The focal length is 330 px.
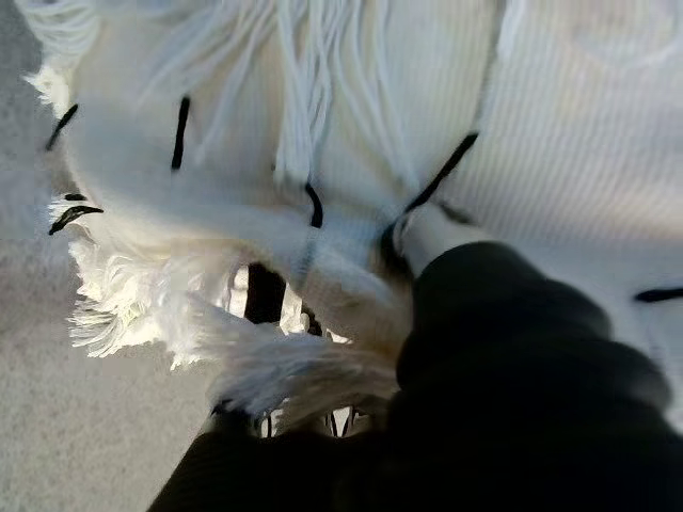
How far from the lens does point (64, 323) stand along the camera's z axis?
246 mm

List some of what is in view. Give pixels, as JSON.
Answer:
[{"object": "cushion", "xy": [320, 106]}]
